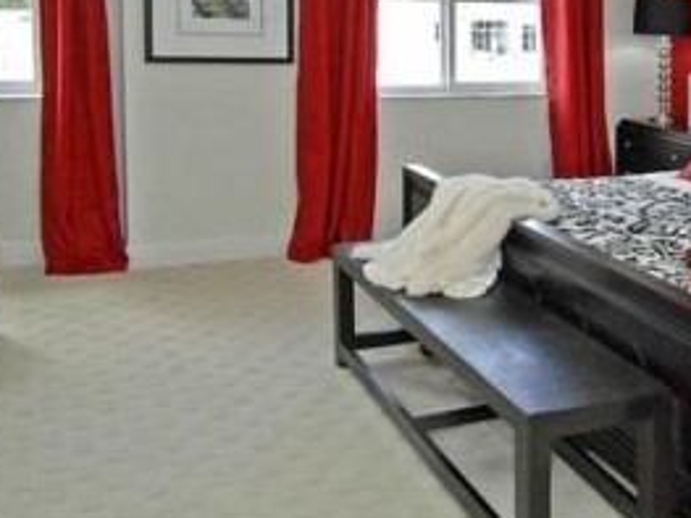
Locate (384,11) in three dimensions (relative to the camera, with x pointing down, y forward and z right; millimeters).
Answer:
(-1419, 5874, 227)

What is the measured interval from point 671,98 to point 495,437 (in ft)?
12.1

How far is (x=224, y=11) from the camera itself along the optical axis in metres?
5.38

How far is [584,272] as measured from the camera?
3.00 metres

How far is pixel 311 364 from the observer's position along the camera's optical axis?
396 centimetres

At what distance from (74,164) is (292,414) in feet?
7.50

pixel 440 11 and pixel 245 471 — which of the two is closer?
pixel 245 471

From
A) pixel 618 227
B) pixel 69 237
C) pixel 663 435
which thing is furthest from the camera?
pixel 69 237

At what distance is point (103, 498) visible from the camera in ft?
9.71

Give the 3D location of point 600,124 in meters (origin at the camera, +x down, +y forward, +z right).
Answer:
(-0.81, 6.13, 1.53)

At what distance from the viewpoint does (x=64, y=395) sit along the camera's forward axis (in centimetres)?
368

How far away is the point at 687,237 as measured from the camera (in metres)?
3.43

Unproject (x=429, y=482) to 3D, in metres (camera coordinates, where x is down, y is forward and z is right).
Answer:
(0.63, 2.99, 0.24)

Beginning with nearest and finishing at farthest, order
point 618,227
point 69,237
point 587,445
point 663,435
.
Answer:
point 663,435
point 587,445
point 618,227
point 69,237

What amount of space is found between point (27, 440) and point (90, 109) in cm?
227

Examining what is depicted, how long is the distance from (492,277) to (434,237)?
0.75 feet

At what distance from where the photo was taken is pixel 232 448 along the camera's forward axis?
10.7ft

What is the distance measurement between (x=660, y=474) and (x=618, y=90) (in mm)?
4195

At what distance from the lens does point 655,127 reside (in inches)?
228

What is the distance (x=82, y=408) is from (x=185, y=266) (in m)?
1.97

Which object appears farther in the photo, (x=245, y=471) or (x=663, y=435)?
(x=245, y=471)

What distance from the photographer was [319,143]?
558 centimetres

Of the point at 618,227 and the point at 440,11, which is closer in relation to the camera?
the point at 618,227
